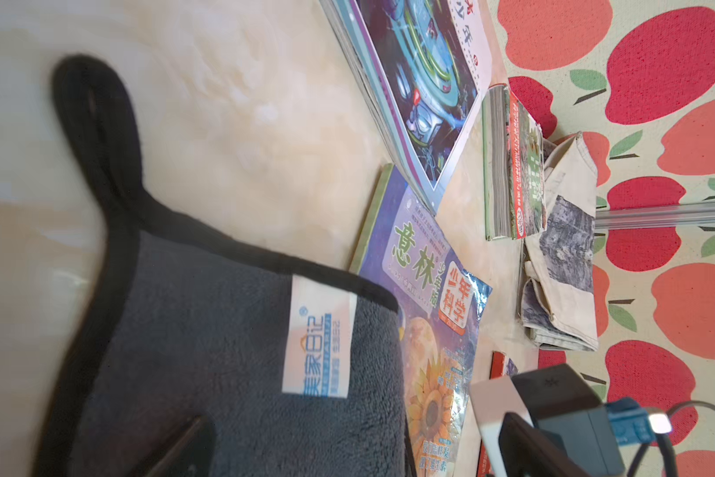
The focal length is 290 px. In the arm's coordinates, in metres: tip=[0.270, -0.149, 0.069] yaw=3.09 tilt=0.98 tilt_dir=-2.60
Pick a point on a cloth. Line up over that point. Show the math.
Cloth: at (237, 410)
Spot straight below the gripper: (293, 396)
Offset right in the picture ≈ -0.018 m
Offset up in the picture ≈ -0.001 m
Picture right, in the arm's axes = (cos(yaw), sin(yaw)) = (cos(3.09), sin(3.09)) = (-0.999, 0.052)
Picture up, in the arm's axes = (-sin(yaw), cos(yaw)) = (-0.052, -0.999)
Move = offset right · picture right + offset up · picture up = -0.018 · (-0.999, 0.052) + (-0.001) · (-0.052, -0.999) = (0.018, 0.000) m
Goal = tip + move = (0.270, -0.149) + (0.018, 0.000) = (0.288, -0.149) m
Length of the move = √(0.018² + 0.000²) = 0.018 m
Lined up already (within 0.02 m)? 0.018 < 0.02, so yes
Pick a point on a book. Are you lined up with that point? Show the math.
Book: at (424, 283)
Spot straight below the gripper: (293, 396)
Offset right in the picture ≈ 0.139 m
Offset up in the picture ≈ 0.034 m
Picture right, in the arm's axes = (cos(yaw), sin(yaw)) = (cos(3.09), sin(3.09)) = (-0.999, 0.052)
Picture up, in the arm's axes = (-sin(yaw), cos(yaw)) = (-0.052, -0.999)
Move = offset right · picture right + offset up · picture up = 0.139 · (-0.999, 0.052) + 0.034 · (-0.052, -0.999) = (-0.141, -0.027) m
Goal = tip + move = (0.270, -0.149) + (-0.141, -0.027) = (0.129, -0.176) m
Length of the move = √((-0.141)² + (-0.027)²) = 0.144 m
Lined up (within 0.02 m)? 0.144 ≥ 0.02, so no
